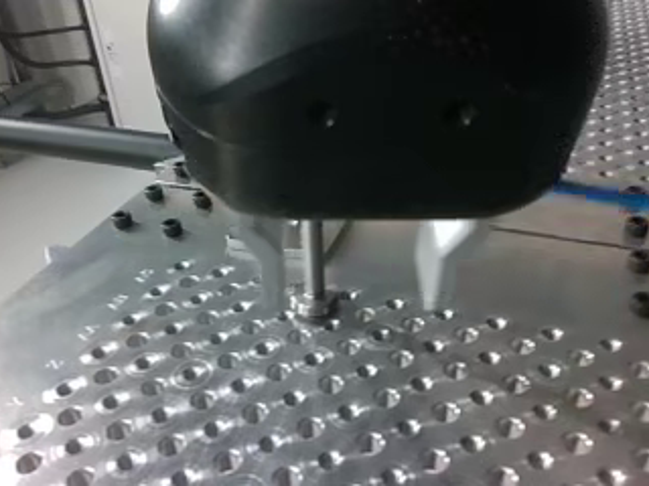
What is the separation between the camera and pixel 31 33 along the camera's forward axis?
6.633 ft

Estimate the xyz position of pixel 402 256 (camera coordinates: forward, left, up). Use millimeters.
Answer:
(281, -35, -6)

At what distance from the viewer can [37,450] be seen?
0.644 ft

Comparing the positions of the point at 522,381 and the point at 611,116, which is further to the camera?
the point at 611,116

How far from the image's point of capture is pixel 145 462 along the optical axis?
191mm

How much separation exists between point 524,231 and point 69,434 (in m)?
0.212

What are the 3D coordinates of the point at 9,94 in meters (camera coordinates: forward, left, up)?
(2.001, 1.026, 0.485)

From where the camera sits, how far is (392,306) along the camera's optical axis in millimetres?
254

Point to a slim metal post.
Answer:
(313,256)

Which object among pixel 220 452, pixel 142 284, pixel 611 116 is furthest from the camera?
pixel 611 116

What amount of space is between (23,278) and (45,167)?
2.080 feet

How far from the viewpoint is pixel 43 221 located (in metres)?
1.711

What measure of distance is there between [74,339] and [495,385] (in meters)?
0.161

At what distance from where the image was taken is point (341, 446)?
7.61 inches

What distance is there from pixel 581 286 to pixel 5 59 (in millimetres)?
2196

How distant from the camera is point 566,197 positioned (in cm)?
31.9

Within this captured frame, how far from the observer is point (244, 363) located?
226 mm
